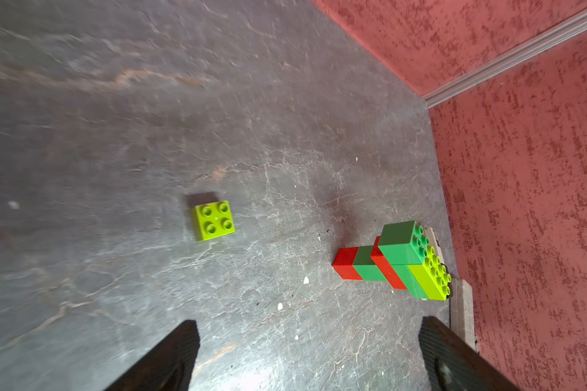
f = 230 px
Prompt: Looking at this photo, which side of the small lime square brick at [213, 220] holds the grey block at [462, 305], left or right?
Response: Right.

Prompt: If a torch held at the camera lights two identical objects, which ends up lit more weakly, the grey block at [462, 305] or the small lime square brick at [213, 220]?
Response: The grey block.

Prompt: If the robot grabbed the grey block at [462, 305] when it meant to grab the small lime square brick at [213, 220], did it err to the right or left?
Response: Right.

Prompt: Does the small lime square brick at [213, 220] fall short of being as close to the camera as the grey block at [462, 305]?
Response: No.

